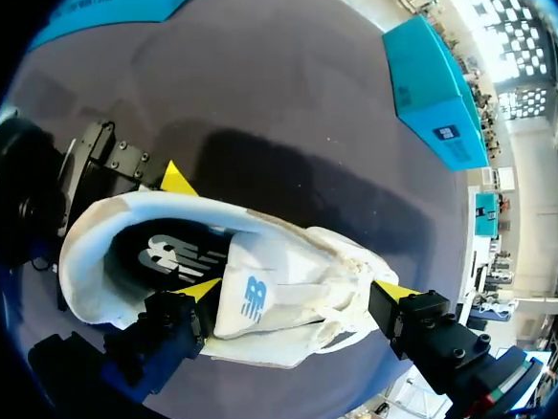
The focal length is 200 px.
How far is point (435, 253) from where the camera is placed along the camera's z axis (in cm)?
37.5

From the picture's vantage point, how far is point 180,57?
15.0 cm

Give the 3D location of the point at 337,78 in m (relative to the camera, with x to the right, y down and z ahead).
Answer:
(0.080, -0.191, 0.241)

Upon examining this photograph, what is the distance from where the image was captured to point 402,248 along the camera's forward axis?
0.979 feet

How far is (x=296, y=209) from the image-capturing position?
0.684 ft

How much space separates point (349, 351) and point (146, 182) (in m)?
0.335

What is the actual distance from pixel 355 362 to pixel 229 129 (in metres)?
0.383

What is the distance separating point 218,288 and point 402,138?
37.7 cm

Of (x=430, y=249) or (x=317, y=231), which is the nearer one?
(x=317, y=231)

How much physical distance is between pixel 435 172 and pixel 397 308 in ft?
1.550

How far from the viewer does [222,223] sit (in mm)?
99

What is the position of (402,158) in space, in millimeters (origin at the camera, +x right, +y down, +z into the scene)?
(218, -93, 303)

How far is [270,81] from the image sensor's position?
196mm

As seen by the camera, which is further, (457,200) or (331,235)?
(457,200)

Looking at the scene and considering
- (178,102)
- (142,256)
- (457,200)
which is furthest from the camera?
(457,200)

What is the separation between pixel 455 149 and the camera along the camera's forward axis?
0.332 m

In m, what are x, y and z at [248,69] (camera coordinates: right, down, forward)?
(-0.038, -0.156, 0.185)

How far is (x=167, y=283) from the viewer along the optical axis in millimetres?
119

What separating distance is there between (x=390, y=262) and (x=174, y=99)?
360 millimetres

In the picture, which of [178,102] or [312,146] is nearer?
[178,102]

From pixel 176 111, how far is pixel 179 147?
0.037 meters

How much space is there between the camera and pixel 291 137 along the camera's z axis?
0.207 m

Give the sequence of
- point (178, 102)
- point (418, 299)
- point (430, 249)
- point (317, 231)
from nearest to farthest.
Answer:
point (418, 299)
point (178, 102)
point (317, 231)
point (430, 249)
